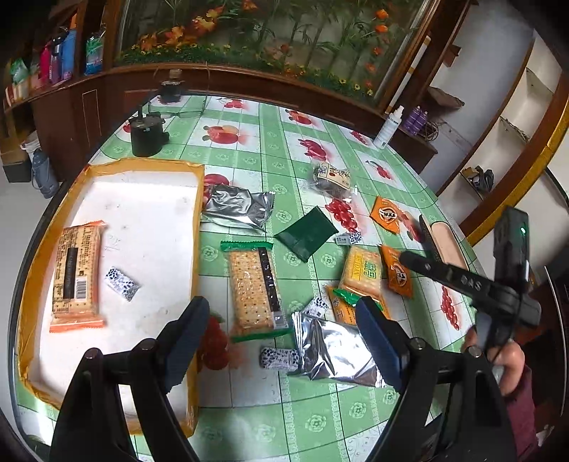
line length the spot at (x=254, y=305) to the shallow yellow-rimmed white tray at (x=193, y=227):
10.3 centimetres
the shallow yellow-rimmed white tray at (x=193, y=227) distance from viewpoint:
21.8 centimetres
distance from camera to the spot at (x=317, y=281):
26.2 centimetres
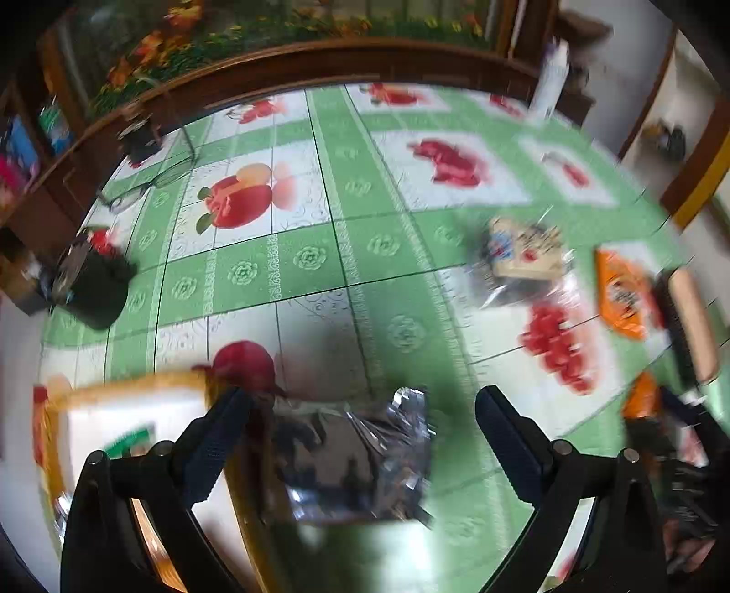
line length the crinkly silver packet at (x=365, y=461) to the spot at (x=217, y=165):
30.5 centimetres
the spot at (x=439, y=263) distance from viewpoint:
19.2 centimetres
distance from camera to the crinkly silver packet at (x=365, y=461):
11.4 centimetres
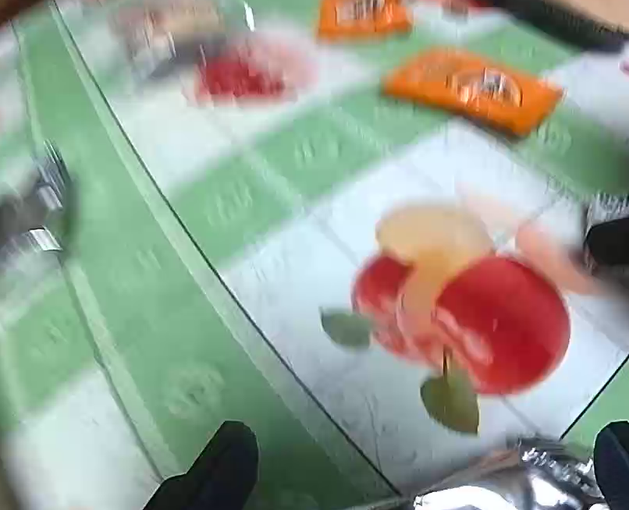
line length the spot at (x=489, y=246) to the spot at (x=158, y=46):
23.5 centimetres
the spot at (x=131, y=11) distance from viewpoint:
41.8 centimetres
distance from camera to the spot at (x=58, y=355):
18.5 centimetres
